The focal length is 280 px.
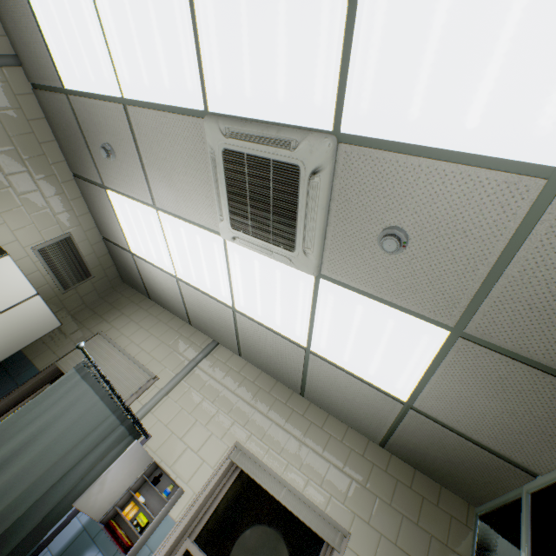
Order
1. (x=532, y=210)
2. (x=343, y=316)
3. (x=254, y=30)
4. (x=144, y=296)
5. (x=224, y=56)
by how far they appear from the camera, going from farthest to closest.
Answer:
(x=144, y=296) > (x=343, y=316) > (x=224, y=56) > (x=254, y=30) > (x=532, y=210)

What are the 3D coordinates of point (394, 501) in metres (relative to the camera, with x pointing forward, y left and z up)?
(2.71, -1.14, -2.18)

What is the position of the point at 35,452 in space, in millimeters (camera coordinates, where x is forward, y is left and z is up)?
(1810, 1581, -1134)

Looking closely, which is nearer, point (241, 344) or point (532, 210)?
point (532, 210)

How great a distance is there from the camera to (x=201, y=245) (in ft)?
9.62

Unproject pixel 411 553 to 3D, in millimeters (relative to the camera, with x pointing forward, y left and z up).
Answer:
(2432, -1166, -2413)

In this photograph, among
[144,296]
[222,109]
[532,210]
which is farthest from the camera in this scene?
[144,296]

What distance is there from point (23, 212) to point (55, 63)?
1.85m

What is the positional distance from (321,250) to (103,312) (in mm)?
4140

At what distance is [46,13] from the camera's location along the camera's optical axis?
2361mm

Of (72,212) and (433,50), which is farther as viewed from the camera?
(72,212)

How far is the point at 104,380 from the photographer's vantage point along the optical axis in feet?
6.73

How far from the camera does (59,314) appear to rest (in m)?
4.38

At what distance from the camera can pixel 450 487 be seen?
2.72 metres

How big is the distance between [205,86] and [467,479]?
12.6 feet

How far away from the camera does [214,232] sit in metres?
2.70

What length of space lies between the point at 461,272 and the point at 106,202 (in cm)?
406

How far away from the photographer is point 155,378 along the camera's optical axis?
365 centimetres

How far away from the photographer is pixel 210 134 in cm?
196

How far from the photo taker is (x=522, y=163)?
1.18 m

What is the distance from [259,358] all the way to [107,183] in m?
2.86

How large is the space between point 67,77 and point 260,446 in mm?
4232

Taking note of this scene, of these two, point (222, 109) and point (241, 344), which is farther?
point (241, 344)
